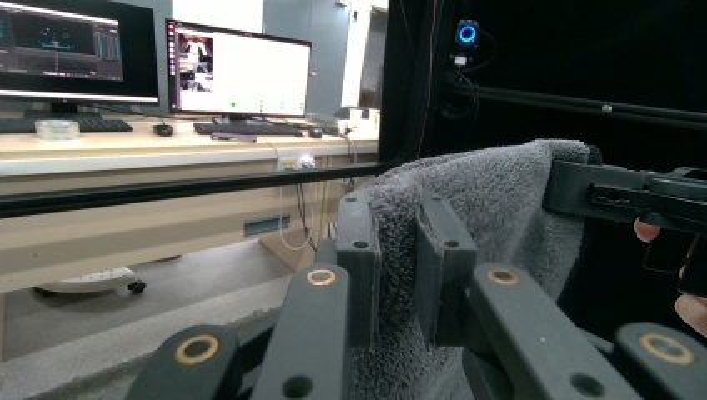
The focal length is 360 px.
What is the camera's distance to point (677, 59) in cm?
92.6

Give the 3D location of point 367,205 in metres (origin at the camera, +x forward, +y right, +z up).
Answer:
(0.099, 0.004, -0.002)

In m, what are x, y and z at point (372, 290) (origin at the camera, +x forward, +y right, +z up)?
(0.080, 0.004, -0.020)

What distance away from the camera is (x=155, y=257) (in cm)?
129.6

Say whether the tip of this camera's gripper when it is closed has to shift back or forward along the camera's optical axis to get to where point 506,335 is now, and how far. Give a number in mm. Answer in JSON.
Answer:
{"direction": "back", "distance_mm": 56}

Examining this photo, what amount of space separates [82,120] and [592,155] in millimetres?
1578

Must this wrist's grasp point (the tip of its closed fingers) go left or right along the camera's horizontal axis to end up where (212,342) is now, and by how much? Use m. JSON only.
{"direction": "left", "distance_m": 0.032}

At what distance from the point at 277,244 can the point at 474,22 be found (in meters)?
1.46

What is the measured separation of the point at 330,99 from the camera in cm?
525.5

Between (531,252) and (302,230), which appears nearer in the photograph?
(531,252)

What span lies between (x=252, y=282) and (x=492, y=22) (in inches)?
60.78

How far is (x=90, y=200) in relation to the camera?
0.80 m

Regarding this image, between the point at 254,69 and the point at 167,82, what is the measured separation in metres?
0.36

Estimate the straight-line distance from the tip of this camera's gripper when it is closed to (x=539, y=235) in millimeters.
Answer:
102

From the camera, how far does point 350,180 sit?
1.74 metres

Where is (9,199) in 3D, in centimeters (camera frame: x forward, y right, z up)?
(72.1, -69.2, 0.2)

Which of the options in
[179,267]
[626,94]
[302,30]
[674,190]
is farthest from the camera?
[302,30]

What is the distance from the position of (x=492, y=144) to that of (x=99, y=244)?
1.41 m

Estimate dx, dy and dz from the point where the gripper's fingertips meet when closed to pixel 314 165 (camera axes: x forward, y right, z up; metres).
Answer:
(1.401, -0.176, 0.151)

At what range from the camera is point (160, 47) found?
1.44m

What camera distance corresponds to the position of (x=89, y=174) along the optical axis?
1.04 meters

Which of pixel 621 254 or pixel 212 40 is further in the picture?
pixel 212 40

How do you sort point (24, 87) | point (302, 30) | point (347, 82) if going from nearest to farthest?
point (24, 87)
point (302, 30)
point (347, 82)

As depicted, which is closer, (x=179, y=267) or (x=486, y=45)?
(x=486, y=45)

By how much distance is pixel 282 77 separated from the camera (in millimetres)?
1689

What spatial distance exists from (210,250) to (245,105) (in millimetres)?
873

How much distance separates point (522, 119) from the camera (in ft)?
4.13
